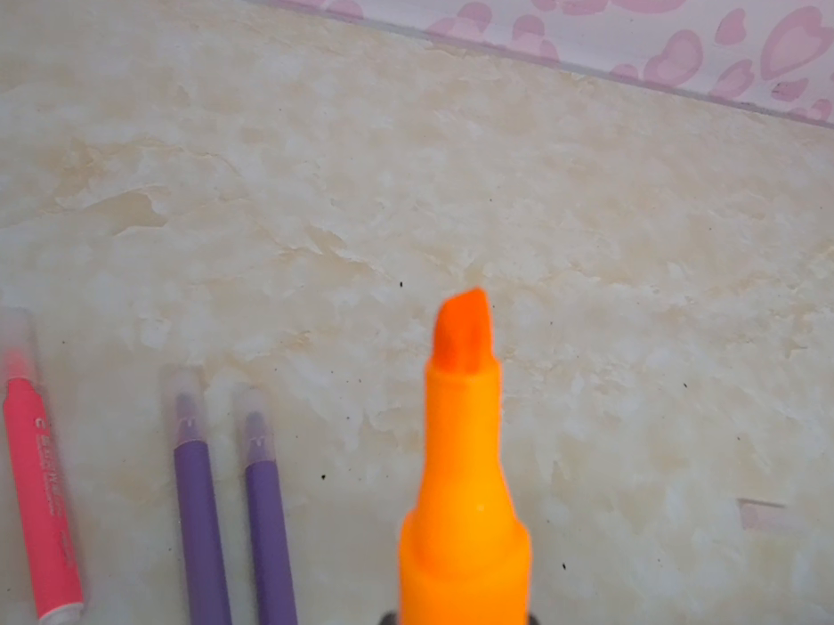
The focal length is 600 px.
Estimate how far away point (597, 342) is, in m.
0.399
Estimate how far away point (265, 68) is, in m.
0.449
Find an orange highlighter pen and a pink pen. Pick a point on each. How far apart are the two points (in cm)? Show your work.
Orange highlighter pen: at (462, 536), depth ≈ 6.3 cm
Pink pen: at (52, 565), depth ≈ 24.0 cm
Gap in the image plane ≈ 17.8 cm
Depth gap = 24.0 − 6.3 = 17.7 cm
Straight-line distance = √(gap in the image plane² + depth gap²) = √(17.8² + 17.7²) = 25.1 cm
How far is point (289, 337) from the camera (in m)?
0.336
